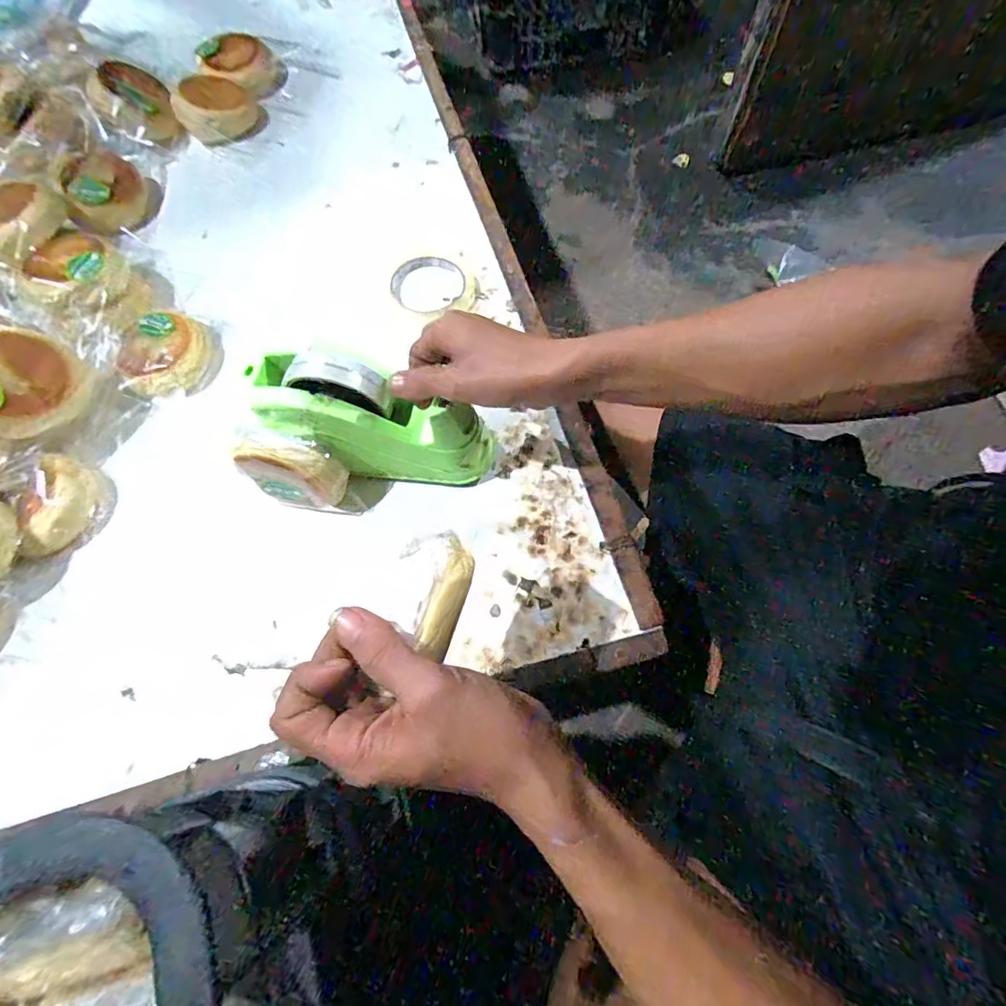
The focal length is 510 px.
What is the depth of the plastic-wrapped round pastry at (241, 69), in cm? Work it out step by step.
Edge pixels: (201, 42), (285, 83)
Real span ~ 12.8 cm
Apparent span = sqrt((285 - 201)**2 + (83 - 42)**2) = 93 px
Depth = focal length * real span / apparent span = 510 * 12.8 / 93 = 70.2 cm
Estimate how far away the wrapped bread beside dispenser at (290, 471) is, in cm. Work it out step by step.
Edge pixels: (230, 454), (347, 488)
Real span ~ 10.5 cm
Apparent span = sqrt((347 - 230)**2 + (488 - 454)**2) = 122 px
Depth = focal length * real span / apparent span = 510 * 10.5 / 122 = 43.9 cm
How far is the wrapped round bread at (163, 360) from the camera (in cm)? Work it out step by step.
Edge pixels: (118, 356), (223, 356)
Real span ~ 10.8 cm
Apparent span = 223 - 118 = 105 px
Depth = focal length * real span / apparent span = 510 * 10.8 / 105 = 52.5 cm
